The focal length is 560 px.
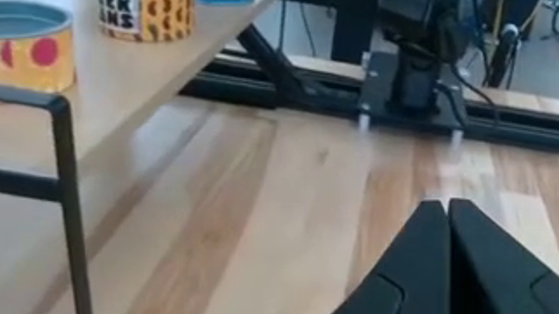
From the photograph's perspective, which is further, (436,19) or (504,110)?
(504,110)

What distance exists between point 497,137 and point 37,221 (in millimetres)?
464

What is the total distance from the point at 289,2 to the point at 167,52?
2.420 feet

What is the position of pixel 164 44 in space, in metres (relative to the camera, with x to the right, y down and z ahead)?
(-0.074, -0.075, 0.389)

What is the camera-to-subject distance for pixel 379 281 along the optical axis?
71mm

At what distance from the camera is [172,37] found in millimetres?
395

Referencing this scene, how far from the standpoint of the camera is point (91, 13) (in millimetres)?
428

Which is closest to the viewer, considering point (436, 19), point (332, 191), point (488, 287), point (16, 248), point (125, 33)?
point (488, 287)

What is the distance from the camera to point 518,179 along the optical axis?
554 millimetres

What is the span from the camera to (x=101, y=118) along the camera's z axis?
0.29 metres

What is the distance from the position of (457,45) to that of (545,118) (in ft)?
0.56

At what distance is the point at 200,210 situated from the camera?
48.5cm

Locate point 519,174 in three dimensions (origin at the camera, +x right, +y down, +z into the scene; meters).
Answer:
(0.254, 0.019, 0.562)

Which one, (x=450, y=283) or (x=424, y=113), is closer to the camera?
(x=450, y=283)

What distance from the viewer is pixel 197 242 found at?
449 mm

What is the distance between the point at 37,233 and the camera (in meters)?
0.45

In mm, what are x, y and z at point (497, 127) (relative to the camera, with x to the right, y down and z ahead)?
(255, -34, 626)

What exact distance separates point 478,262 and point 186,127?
0.55 m

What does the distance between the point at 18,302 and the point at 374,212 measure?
26.7cm

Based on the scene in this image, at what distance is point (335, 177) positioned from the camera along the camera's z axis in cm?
54.0

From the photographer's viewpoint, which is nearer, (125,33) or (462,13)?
(125,33)

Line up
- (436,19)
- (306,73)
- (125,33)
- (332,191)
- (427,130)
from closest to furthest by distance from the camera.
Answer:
1. (125,33)
2. (332,191)
3. (436,19)
4. (427,130)
5. (306,73)

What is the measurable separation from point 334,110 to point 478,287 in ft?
1.91
